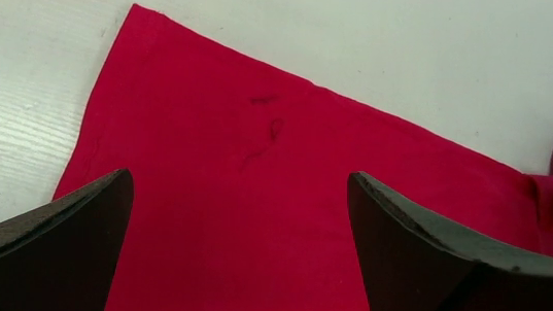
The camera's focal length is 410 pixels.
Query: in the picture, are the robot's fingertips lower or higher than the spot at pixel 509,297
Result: higher
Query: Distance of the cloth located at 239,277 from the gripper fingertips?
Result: 6.4 inches
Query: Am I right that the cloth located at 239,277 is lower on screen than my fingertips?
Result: yes
